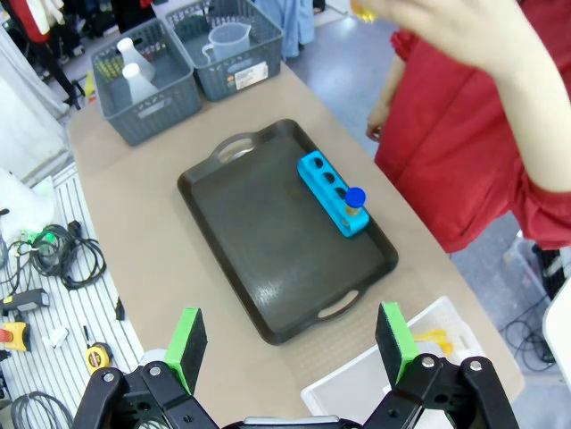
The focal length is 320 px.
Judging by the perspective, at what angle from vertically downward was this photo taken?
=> ~22°.
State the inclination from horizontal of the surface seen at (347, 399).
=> ~2°.
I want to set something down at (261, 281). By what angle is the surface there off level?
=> ~0°.
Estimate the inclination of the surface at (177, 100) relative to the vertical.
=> ~6°.
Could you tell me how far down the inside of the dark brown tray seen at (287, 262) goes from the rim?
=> ~2.2 cm.
